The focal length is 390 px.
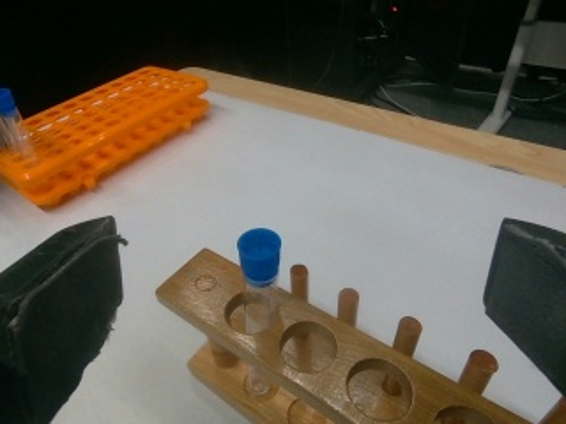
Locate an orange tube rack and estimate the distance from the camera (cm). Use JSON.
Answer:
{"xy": [108, 124], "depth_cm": 40.3}

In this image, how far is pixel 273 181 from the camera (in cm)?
38.1

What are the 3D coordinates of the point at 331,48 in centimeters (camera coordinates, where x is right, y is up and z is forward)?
(19.2, 65.1, 153.5)

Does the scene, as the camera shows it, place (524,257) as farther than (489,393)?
No

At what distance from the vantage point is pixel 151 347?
25.1 cm

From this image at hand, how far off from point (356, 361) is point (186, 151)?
0.34 meters

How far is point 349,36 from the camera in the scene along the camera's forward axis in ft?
5.02

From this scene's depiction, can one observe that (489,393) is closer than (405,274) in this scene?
Yes

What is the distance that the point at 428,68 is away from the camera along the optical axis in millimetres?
1795

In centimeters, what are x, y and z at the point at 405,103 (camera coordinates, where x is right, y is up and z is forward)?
(57.1, 50.7, 181.8)

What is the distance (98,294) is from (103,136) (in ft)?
1.15

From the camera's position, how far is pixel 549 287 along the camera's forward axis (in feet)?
0.24

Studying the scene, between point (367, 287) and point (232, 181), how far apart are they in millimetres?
176

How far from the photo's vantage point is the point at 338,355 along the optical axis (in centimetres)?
14.9

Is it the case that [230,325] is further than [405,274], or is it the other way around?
[405,274]

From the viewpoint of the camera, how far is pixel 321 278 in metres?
0.29

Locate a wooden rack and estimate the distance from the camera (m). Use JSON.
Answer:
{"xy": [331, 352], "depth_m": 0.159}

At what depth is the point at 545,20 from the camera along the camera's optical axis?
4.483ft

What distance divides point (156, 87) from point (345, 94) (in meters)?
1.32
